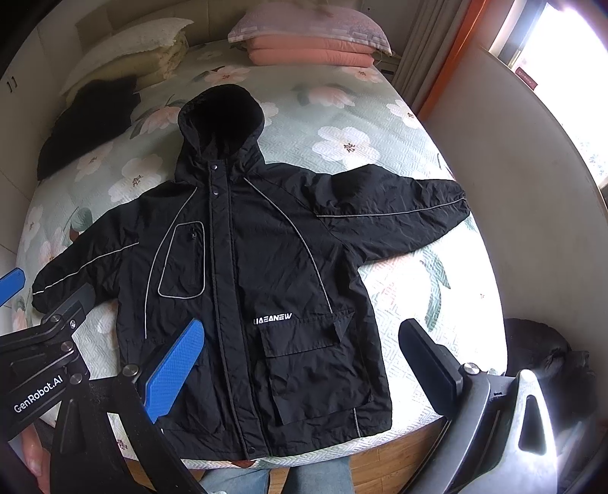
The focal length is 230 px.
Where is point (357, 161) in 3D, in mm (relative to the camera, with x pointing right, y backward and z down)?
(148, -601, -250)

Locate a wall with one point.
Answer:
(513, 190)

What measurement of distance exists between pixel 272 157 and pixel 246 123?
0.119 meters

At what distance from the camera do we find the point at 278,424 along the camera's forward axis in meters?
0.332

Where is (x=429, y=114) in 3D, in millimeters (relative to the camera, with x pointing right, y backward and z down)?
(904, -1293, -994)

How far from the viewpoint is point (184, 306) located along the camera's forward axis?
1.284 feet

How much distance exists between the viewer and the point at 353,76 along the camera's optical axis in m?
0.817

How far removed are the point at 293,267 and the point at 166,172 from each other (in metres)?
0.439

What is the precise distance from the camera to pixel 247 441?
12.34 inches

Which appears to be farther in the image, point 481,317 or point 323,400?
point 481,317

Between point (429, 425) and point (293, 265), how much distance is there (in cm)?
48.2

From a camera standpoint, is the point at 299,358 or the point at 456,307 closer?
the point at 299,358

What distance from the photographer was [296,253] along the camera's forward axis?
1.501ft

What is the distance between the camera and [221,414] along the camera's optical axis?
0.331 metres

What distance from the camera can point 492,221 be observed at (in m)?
1.060

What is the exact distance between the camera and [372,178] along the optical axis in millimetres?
492

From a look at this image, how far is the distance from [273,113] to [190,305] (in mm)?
614

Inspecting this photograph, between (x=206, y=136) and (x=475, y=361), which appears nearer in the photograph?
(x=475, y=361)
